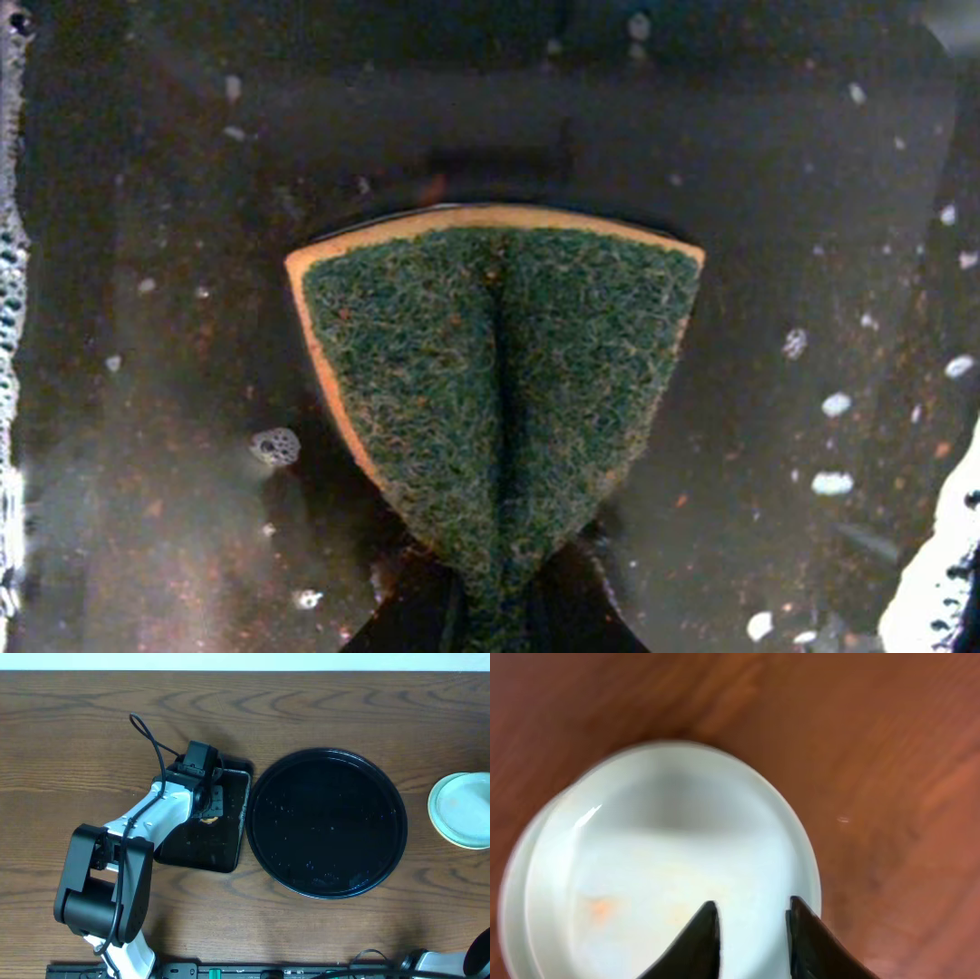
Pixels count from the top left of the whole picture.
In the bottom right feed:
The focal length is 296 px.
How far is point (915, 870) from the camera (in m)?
0.23
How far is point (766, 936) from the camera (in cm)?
21.6
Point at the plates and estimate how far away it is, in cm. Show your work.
Position in the image: (666, 834)
Edges: (509, 860), (815, 860)
Apparent size = 815 - 509 = 306 px
Physical size: about 21.5 cm
Depth = focal length * physical size / apparent size = 296 * 21.5 / 306 = 20.8 cm
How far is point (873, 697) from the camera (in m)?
0.25
